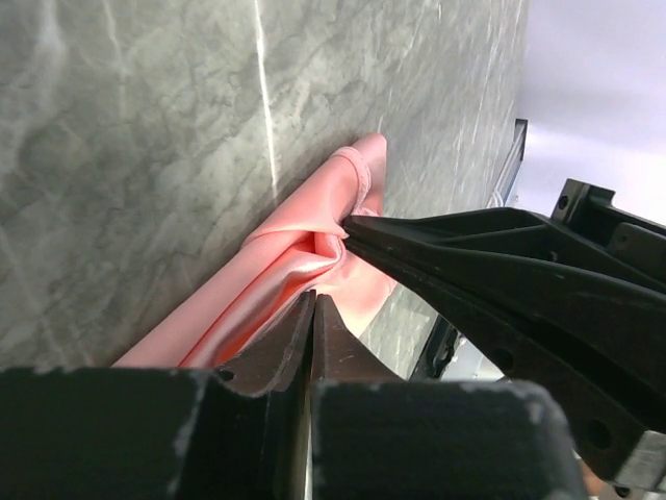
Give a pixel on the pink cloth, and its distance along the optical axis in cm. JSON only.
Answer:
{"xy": [261, 293], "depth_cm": 13.1}

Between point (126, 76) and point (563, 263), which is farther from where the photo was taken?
point (563, 263)

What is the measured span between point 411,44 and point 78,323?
19.5 cm

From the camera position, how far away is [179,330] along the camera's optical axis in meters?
0.11

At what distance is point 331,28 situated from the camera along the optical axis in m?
0.15

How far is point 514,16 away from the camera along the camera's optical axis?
0.39m

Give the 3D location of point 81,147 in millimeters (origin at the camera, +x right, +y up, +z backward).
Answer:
(-53, 22, -85)

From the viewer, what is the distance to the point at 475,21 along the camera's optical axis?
0.29 m

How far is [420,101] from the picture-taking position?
238 millimetres

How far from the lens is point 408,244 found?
0.495 feet

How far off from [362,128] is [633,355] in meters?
0.13

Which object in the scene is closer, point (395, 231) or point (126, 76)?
point (126, 76)

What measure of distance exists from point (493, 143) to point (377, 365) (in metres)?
0.42

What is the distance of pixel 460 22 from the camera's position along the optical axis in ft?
0.85

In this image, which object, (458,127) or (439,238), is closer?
(439,238)

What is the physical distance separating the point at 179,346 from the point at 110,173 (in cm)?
5.0

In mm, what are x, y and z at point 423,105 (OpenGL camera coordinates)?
(54, 87, -241)

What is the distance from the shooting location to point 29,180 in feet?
0.26
